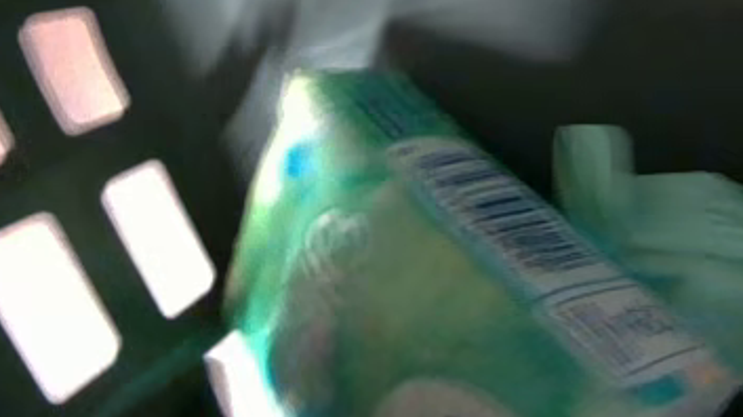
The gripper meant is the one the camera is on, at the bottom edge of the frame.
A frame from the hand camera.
alignment offset from the tool axis to the teal wipes packet seen at (470, 388): 0.4 cm right / 1.8 cm up
